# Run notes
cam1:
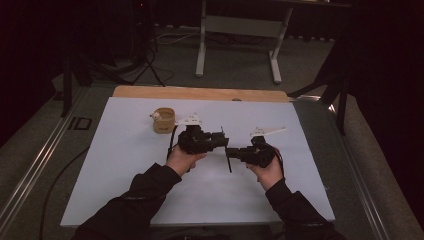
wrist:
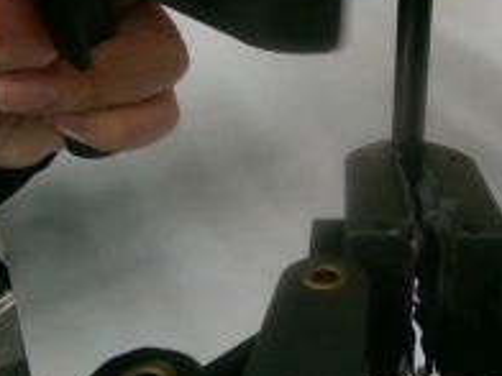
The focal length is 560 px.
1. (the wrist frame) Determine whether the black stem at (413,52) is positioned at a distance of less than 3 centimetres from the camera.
No.
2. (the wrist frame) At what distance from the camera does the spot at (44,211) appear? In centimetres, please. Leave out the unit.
39.1
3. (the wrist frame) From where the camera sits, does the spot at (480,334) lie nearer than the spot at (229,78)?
Yes.
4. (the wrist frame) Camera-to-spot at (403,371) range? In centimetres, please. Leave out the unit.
7.8
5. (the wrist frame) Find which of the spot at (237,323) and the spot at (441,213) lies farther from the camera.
spot at (237,323)
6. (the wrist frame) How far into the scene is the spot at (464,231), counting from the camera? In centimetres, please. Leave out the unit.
7.1
